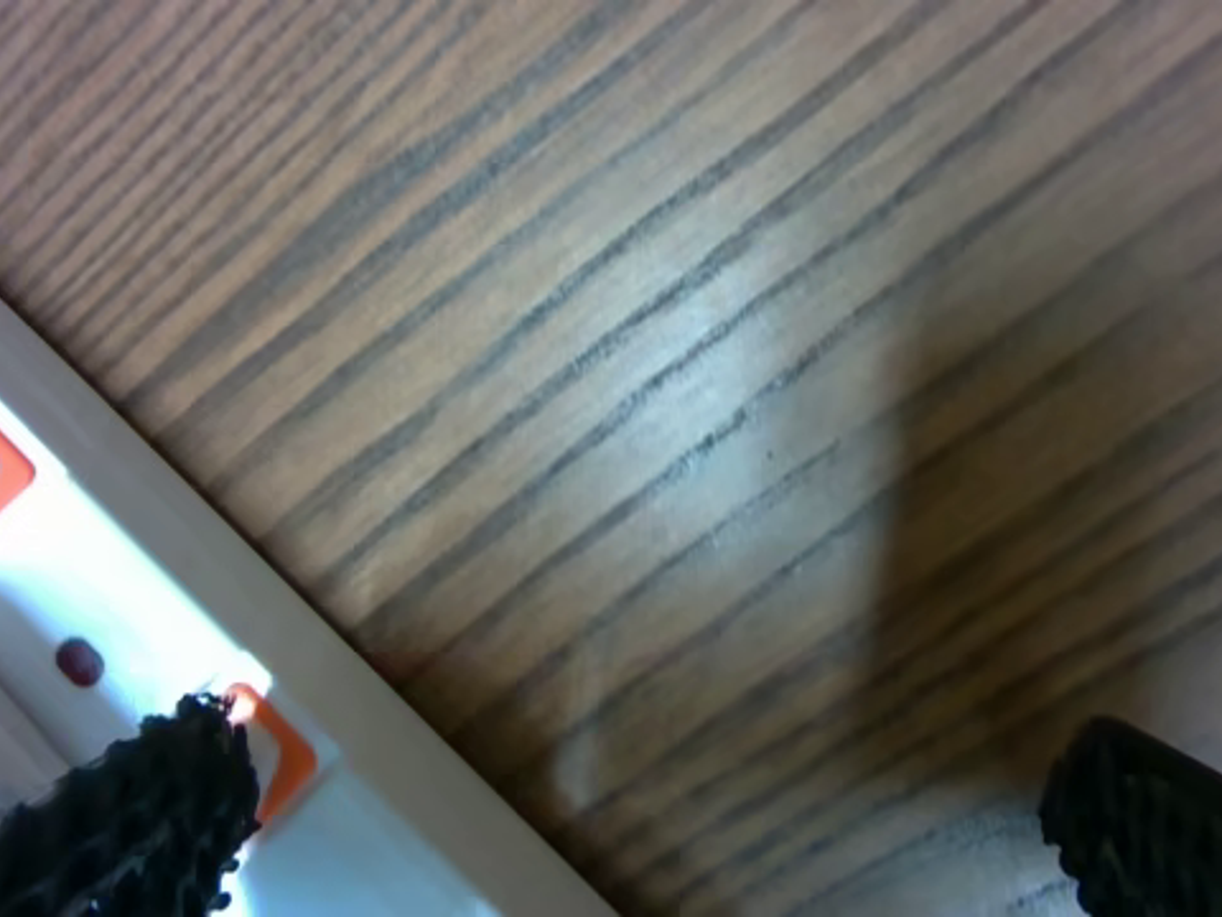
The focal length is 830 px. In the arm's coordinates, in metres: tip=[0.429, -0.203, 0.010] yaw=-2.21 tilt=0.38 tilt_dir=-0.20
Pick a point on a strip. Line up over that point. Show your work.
Strip: at (19, 612)
Going straight down, the gripper lands at: (694, 698)
Offset right in the image ≈ -0.085 m
Offset up in the image ≈ 0.013 m
Image right, in the arm's axes = (cos(yaw), sin(yaw)) = (cos(-2.21), sin(-2.21)) = (-0.597, -0.803)
Image up, in the arm's axes = (-sin(yaw), cos(yaw)) = (0.803, -0.597)
Move = offset right · image right + offset up · image up = -0.085 · (-0.597, -0.803) + 0.013 · (0.803, -0.597) = (0.061, 0.060) m
New position = tip + move = (0.429, -0.203) + (0.061, 0.060) = (0.490, -0.143) m
Distance to move = √(0.061² + 0.060²) = 0.086 m
Lined up already (within 0.02 m)? 0.086 ≥ 0.02, so no
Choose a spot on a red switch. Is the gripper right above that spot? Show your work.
Red switch: at (273, 739)
Going straight down, the gripper lands at: (694, 698)
Offset right in the image ≈ -0.051 m
Offset up in the image ≈ -0.002 m
Image right, in the arm's axes = (cos(yaw), sin(yaw)) = (cos(-2.21), sin(-2.21)) = (-0.597, -0.803)
Image up, in the arm's axes = (-sin(yaw), cos(yaw)) = (0.803, -0.597)
Move = offset right · image right + offset up · image up = -0.051 · (-0.597, -0.803) + (-0.002) · (0.803, -0.597) = (0.029, 0.042) m
New position = tip + move = (0.429, -0.203) + (0.029, 0.042) = (0.458, -0.161) m
Distance to move = √(0.029² + 0.042²) = 0.051 m
Lined up (within 0.02 m)? 0.051 ≥ 0.02, so no
